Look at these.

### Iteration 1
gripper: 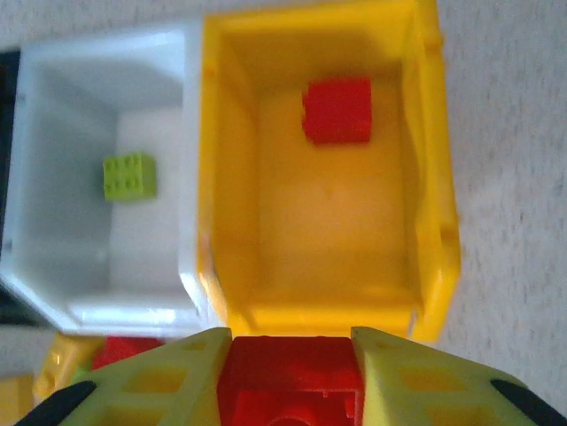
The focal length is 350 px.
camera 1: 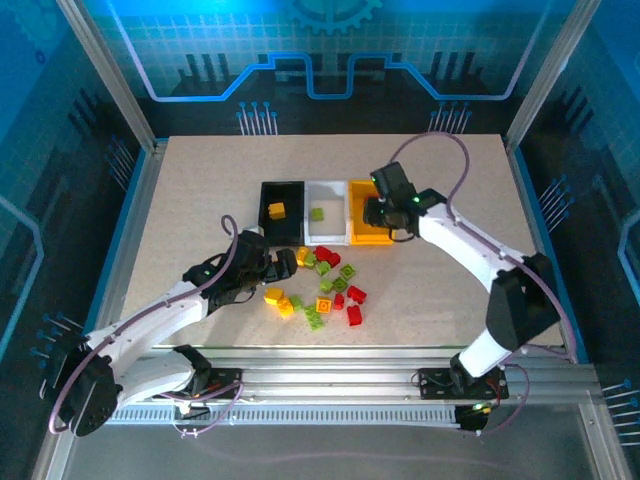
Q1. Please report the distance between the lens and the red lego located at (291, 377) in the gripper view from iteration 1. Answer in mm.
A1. about 74 millimetres


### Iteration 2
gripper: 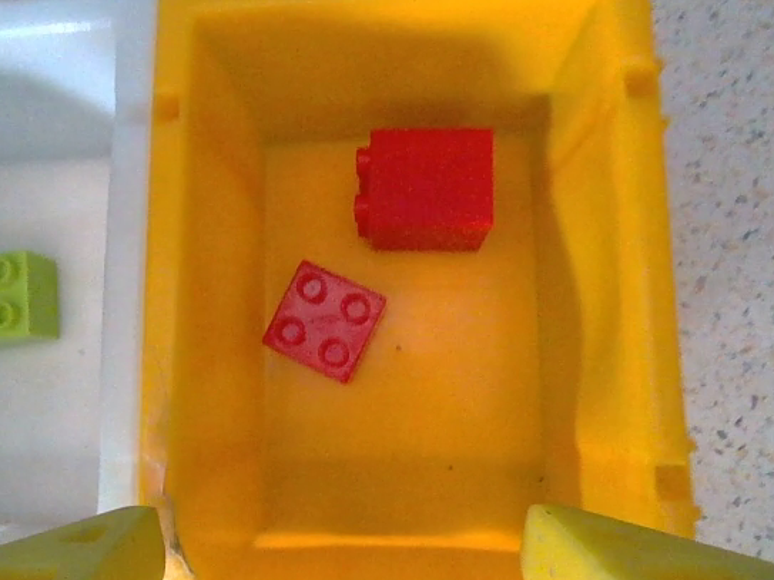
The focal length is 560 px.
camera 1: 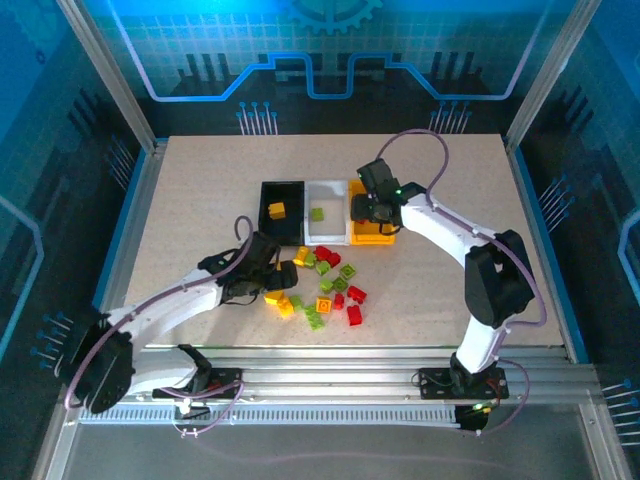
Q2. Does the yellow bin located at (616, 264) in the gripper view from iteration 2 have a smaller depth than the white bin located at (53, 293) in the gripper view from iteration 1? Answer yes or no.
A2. yes

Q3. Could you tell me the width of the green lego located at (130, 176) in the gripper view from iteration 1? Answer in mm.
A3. about 37 millimetres

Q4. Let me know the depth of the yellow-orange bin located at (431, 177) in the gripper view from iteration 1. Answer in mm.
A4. about 157 millimetres

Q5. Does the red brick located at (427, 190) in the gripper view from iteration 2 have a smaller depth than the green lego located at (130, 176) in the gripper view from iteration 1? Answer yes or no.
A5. yes

